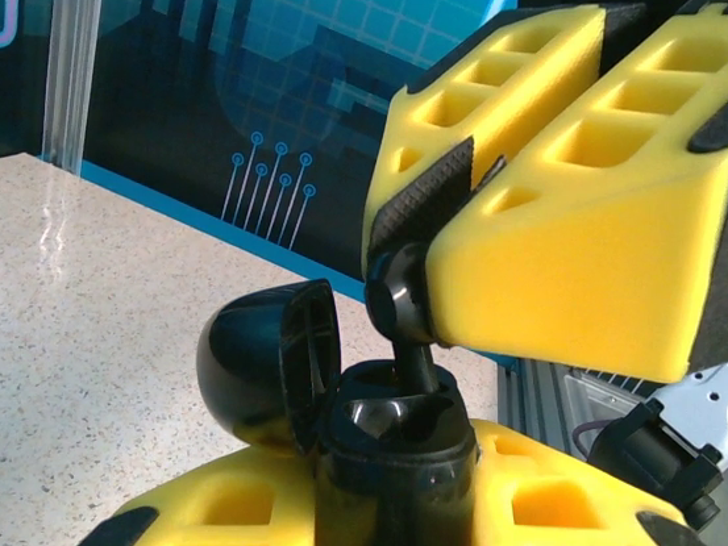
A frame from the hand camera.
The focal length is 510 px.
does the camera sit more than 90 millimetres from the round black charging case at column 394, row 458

no

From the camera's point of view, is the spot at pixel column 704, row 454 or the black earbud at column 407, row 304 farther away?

the spot at pixel column 704, row 454

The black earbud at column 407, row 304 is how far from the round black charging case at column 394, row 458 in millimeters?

20 millimetres

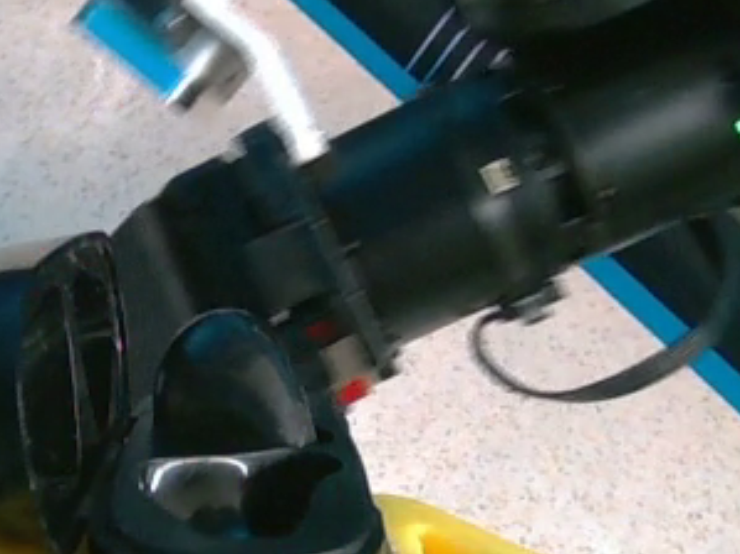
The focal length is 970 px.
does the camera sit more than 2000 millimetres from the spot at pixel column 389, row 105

no

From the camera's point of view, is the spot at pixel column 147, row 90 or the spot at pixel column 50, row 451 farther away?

the spot at pixel column 147, row 90

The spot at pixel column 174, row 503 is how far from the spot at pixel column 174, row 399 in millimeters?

8 millimetres

